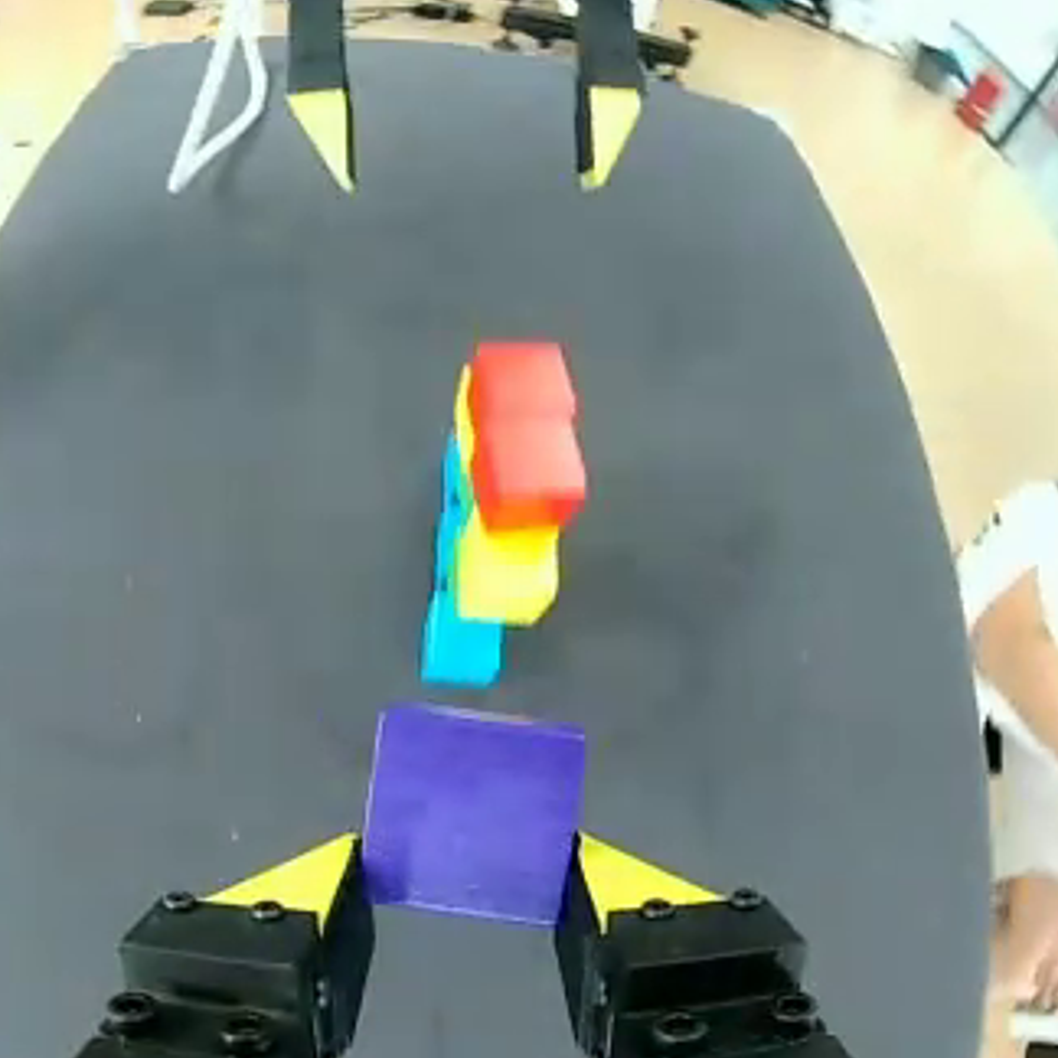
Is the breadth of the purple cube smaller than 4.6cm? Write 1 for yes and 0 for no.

1

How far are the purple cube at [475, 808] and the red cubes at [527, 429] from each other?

15.8cm

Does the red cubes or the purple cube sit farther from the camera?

the red cubes

